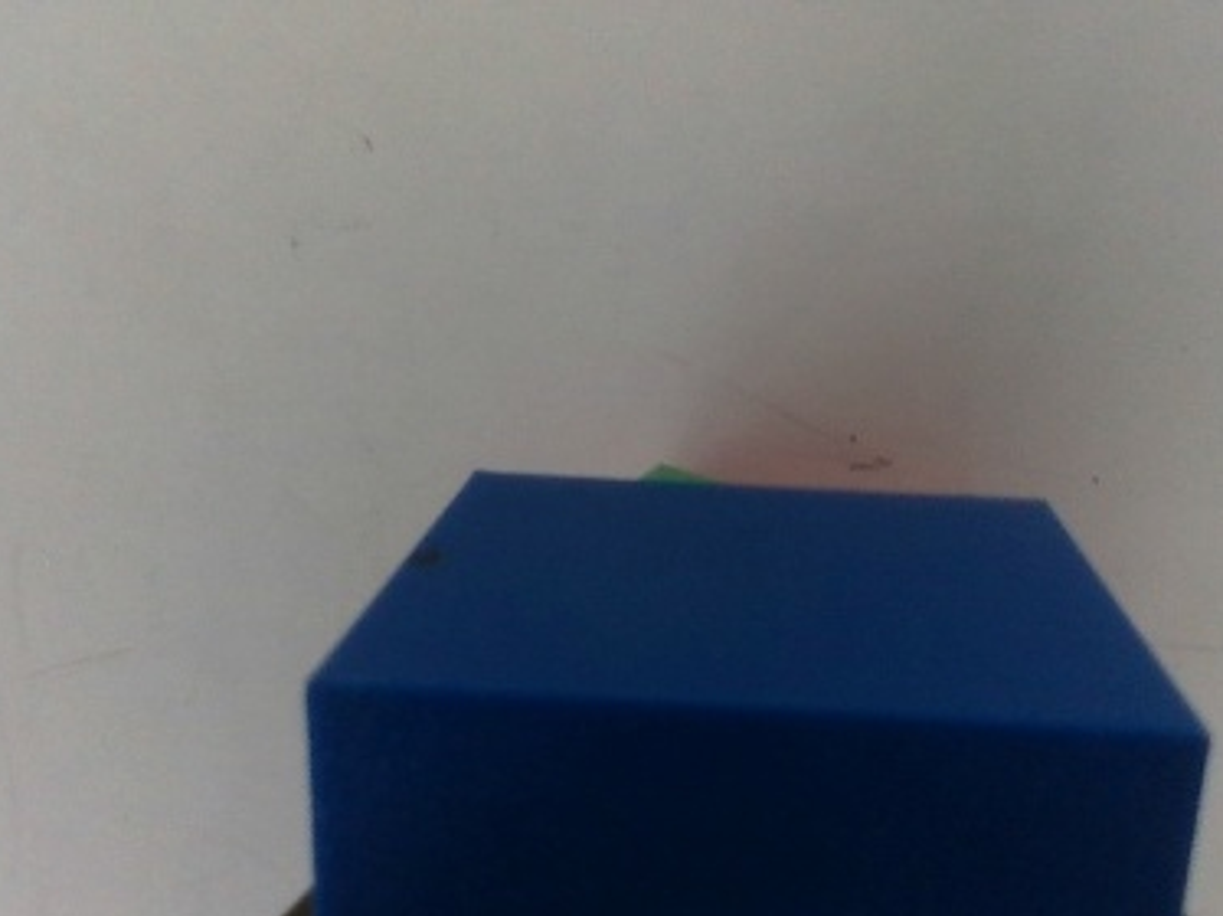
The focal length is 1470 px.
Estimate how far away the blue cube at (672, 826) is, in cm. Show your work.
Real size: about 4.9 cm
Endpoints: (312, 826), (1195, 826)
Apparent size = 1195 - 312 = 883 px
Depth = focal length * real size / apparent size = 1470 * 4.9 / 883 = 8.2 cm
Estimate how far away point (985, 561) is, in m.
0.110
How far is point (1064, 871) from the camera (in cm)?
8.1
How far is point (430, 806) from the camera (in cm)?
8.3
